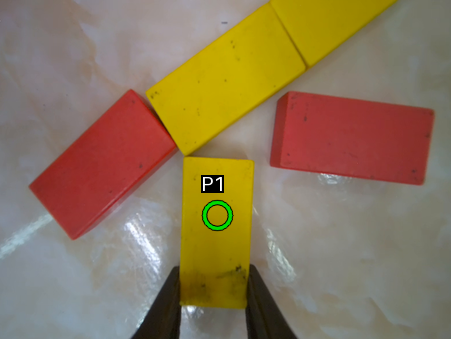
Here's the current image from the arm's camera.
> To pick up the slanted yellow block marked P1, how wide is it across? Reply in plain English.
Width-wise, the slanted yellow block marked P1 comes in at 0.030m.
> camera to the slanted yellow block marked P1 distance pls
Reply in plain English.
Along the camera's viewing axis, the slanted yellow block marked P1 is 0.083m out.
